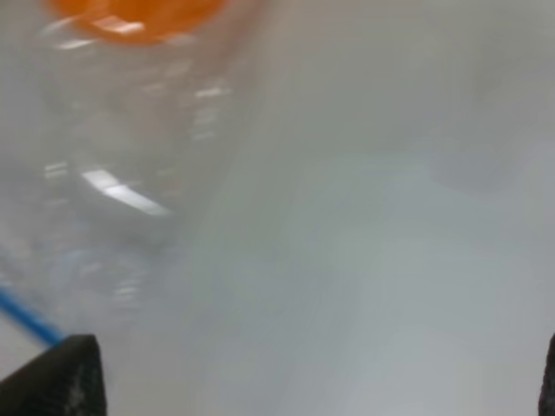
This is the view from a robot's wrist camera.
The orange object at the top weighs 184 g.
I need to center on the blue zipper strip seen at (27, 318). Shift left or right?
Left.

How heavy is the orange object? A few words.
184 g

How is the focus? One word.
Blurry

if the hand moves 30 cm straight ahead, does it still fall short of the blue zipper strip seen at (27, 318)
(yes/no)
No.

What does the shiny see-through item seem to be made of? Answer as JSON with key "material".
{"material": "plastic"}

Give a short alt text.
Clear plastic and orange object on white surface

